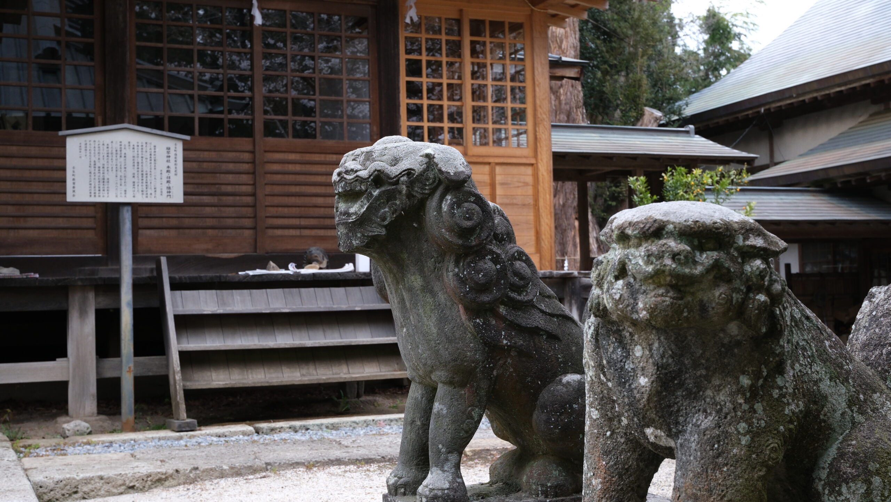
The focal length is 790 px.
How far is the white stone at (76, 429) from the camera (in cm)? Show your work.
Endpoints: (60, 431), (91, 428)
Actual span ≈ 24.7 cm
Apparent span = √((91 − 60)² + (431 − 428)²) = 31 px
Depth = focal length × actual span / apparent span = 790 × 24.7 / 31 = 629.5 cm
